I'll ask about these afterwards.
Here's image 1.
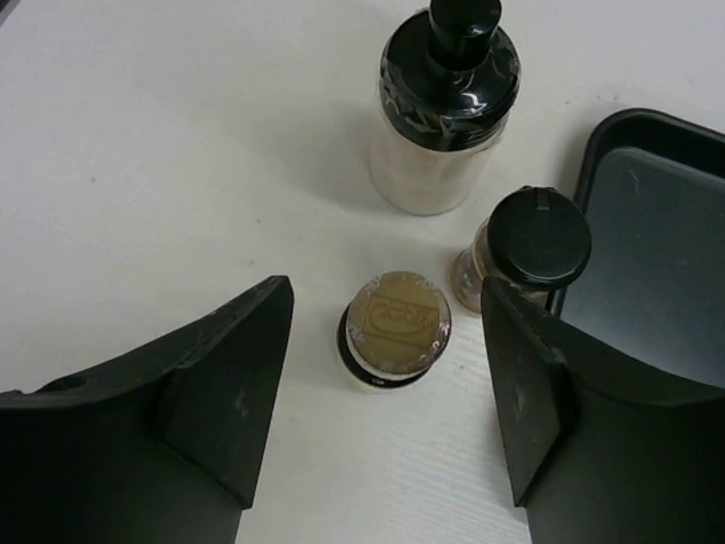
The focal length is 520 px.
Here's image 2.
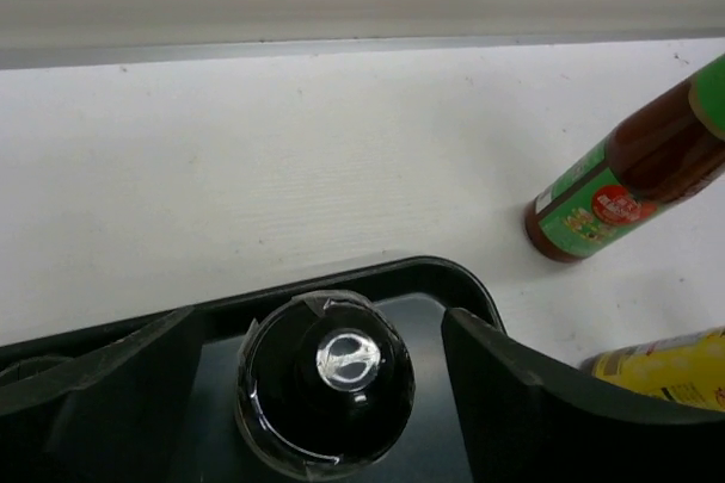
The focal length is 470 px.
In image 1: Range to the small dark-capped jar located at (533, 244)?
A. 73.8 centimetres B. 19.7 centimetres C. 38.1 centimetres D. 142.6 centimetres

B

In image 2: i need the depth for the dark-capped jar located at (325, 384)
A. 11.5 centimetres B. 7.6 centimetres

A

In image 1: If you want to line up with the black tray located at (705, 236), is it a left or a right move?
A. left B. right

B

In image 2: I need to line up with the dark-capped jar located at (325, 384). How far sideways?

right by 0.2 centimetres

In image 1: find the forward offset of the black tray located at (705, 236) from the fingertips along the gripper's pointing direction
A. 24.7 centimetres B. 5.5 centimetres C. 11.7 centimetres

C

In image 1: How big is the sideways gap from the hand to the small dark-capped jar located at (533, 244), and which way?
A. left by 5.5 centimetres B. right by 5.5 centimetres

B

